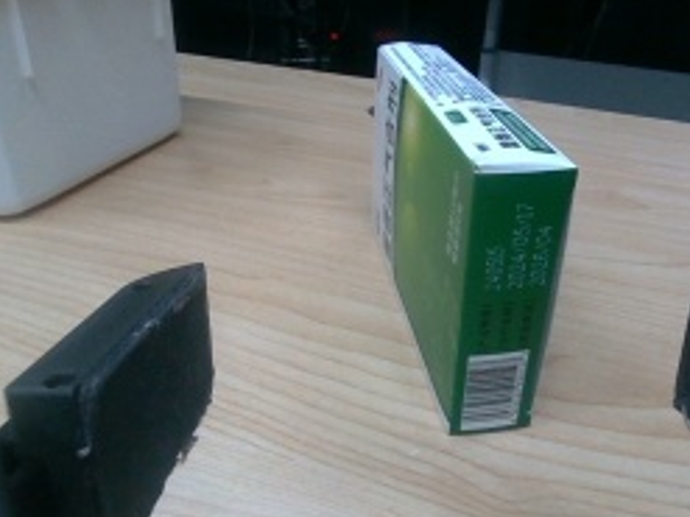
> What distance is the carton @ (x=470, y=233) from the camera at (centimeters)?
15.7 cm
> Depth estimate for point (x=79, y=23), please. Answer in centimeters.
32.4 cm
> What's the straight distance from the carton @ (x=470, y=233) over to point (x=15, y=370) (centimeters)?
16.9 cm
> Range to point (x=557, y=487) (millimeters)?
176 mm
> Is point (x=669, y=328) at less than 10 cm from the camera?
no
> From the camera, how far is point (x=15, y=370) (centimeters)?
22.2 cm
